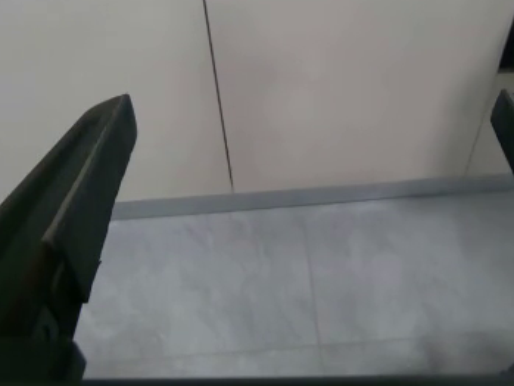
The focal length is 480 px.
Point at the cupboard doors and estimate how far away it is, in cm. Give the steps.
Location: (371, 8)
Endpoints: (211, 25), (508, 25)
Size in the image = 508 - 211 = 297 px
Physical size ≈ 41.6 cm
Depth = focal length · physical size / size in the image = 480 · 41.6 / 297 = 67.2 cm
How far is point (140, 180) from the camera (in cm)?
81.5
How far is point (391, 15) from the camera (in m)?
0.648
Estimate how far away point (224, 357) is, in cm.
77.1
